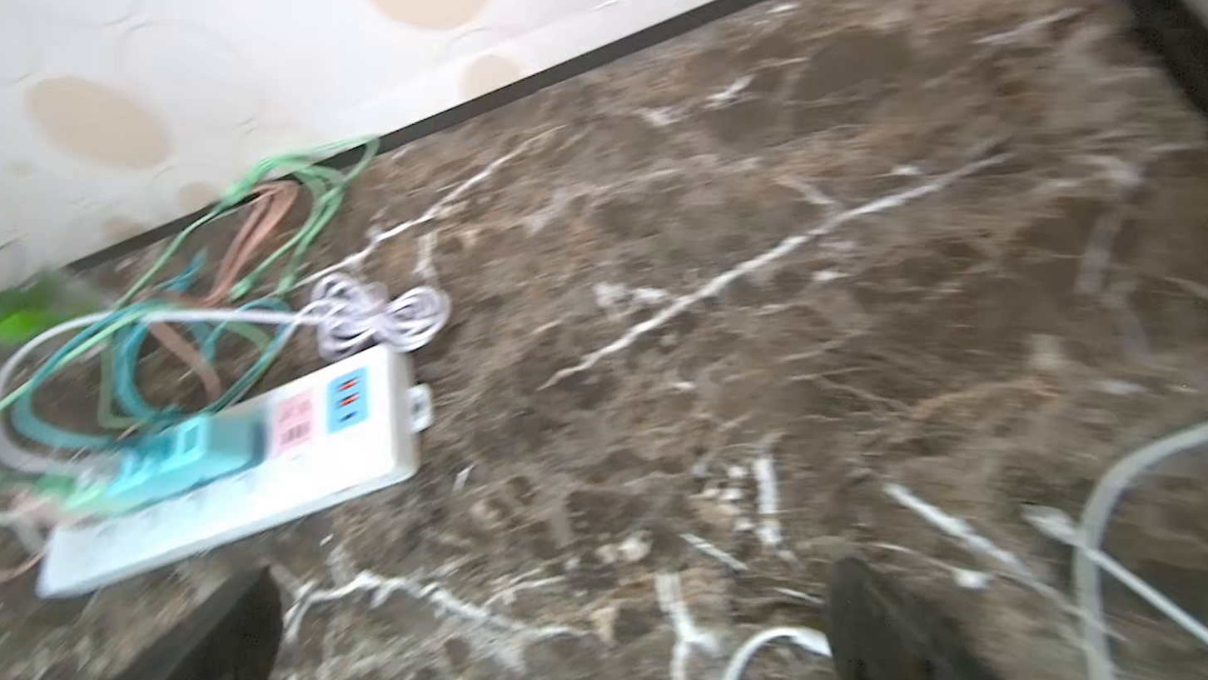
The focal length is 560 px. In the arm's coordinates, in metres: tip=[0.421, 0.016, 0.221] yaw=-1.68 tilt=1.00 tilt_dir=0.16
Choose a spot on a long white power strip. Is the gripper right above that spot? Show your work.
Long white power strip: pixel (338, 419)
Spot straight below the gripper: (715, 594)
Gap right in the image ≈ -0.217 m
Gap up in the image ≈ 0.088 m
Image right, in the arm's axes = (cos(yaw), sin(yaw)) = (cos(-1.68), sin(-1.68)) = (-0.109, -0.994)
Image up, in the arm's axes = (-sin(yaw), cos(yaw)) = (0.994, -0.109)
Move = gap right × image right + gap up × image up = -0.217 × (-0.109, -0.994) + 0.088 × (0.994, -0.109) = (0.111, 0.206) m
New position = tip + move = (0.421, 0.016) + (0.111, 0.206) = (0.532, 0.222) m
Length of the move = √(0.111² + 0.206²) = 0.234 m
Lined up (within 0.02 m)? 0.234 ≥ 0.02, so no
